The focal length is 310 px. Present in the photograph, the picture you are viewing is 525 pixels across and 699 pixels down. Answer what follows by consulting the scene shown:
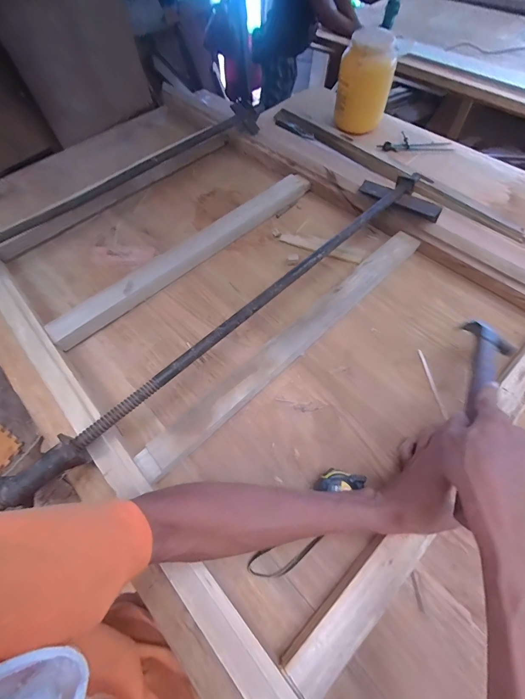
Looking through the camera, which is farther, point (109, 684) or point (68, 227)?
point (68, 227)

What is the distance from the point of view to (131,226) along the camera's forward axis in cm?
70.3

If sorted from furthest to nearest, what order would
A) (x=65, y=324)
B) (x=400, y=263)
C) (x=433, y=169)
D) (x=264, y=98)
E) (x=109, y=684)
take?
1. (x=264, y=98)
2. (x=433, y=169)
3. (x=400, y=263)
4. (x=65, y=324)
5. (x=109, y=684)

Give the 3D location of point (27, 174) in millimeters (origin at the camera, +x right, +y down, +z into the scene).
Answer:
(-669, -499, 881)

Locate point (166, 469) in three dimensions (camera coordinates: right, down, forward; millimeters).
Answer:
(-134, 168, 434)

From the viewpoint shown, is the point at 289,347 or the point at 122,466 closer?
the point at 122,466

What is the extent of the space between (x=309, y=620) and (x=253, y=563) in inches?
3.46

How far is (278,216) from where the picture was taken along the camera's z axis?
2.320 ft

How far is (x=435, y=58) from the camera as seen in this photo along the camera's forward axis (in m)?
1.62

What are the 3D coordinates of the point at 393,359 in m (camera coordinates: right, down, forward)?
(0.224, 0.018, 0.529)

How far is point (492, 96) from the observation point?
177.4 centimetres

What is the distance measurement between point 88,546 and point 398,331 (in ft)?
1.72

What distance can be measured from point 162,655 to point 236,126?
1060 mm

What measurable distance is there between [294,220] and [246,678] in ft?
2.46

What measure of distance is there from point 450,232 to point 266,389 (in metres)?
0.47

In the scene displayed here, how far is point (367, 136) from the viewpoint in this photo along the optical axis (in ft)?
3.35

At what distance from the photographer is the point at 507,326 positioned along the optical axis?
542mm

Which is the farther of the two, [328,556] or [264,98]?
[264,98]

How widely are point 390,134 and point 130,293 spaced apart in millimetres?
1030

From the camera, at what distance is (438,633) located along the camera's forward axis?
351mm

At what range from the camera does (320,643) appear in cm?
32.8

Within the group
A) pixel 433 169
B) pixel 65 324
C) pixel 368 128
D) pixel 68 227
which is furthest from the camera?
pixel 368 128

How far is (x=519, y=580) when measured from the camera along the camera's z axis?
0.21m
